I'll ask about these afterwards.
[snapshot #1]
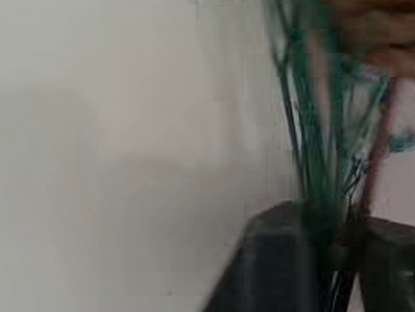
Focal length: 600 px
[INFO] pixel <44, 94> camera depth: 13.0 centimetres
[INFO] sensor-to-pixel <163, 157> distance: 12.6 centimetres
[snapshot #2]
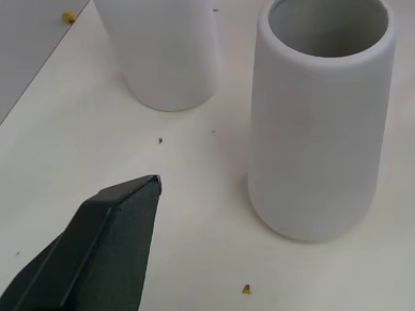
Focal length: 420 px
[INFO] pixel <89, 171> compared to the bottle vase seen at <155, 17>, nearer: the bottle vase seen at <155, 17>
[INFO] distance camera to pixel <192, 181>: 29.2 centimetres
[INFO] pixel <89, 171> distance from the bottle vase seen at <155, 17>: 12.0 centimetres
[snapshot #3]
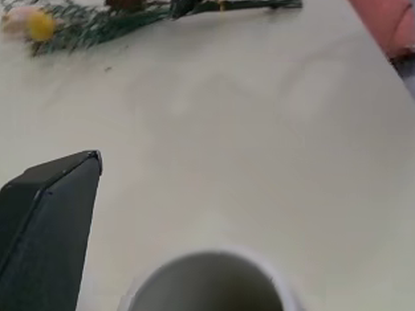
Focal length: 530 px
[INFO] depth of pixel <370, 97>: 35.2 centimetres
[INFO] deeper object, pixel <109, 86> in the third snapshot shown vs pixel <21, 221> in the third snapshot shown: pixel <109, 86> in the third snapshot shown
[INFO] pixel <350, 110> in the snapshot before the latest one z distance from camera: 17.1 centimetres
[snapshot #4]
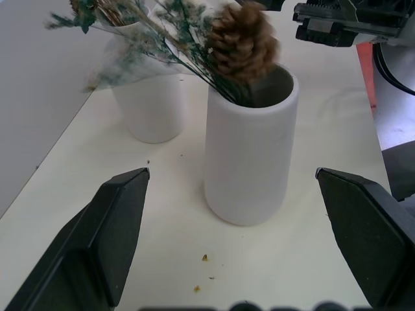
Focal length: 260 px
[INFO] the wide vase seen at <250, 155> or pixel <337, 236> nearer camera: pixel <337, 236>
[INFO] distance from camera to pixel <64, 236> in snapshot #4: 6.2 centimetres
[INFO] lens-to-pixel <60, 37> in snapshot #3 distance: 45.5 centimetres
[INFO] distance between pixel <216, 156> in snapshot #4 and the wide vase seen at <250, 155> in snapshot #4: 2.6 centimetres
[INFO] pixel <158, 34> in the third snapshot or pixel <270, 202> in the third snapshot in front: pixel <270, 202> in the third snapshot
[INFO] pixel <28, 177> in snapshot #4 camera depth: 30.0 centimetres
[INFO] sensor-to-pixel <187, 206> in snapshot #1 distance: 12.3 centimetres
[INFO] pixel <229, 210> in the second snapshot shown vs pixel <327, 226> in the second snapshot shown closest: pixel <327, 226> in the second snapshot shown
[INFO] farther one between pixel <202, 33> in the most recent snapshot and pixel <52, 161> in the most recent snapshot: pixel <52, 161> in the most recent snapshot
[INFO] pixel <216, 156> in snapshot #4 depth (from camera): 18.7 centimetres
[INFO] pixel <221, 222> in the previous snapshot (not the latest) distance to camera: 32.5 centimetres
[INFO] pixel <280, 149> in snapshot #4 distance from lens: 17.6 centimetres
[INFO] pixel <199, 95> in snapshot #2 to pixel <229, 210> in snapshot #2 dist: 9.7 centimetres
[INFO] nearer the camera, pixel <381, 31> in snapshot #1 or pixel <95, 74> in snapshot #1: pixel <381, 31> in snapshot #1
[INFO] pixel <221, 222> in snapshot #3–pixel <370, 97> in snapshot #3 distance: 13.3 centimetres
